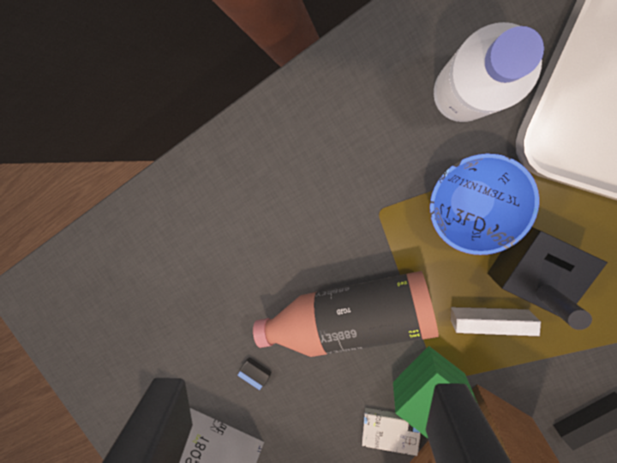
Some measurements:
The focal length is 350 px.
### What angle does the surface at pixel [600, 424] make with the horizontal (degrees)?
0

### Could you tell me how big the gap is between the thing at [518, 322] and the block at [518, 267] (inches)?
0.6

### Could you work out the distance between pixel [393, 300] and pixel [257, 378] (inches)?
8.3

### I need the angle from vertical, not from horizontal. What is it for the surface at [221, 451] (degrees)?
0

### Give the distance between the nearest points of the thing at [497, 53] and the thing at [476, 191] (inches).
1.2

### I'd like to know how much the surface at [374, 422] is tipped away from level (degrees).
0

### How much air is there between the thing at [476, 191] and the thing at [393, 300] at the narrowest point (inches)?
1.5

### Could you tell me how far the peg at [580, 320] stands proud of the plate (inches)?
2.1

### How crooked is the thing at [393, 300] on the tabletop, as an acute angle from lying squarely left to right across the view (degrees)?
16

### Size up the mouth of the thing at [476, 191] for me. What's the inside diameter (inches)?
3.3

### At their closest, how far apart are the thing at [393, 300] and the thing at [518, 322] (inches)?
0.8

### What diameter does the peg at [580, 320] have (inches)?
0.6

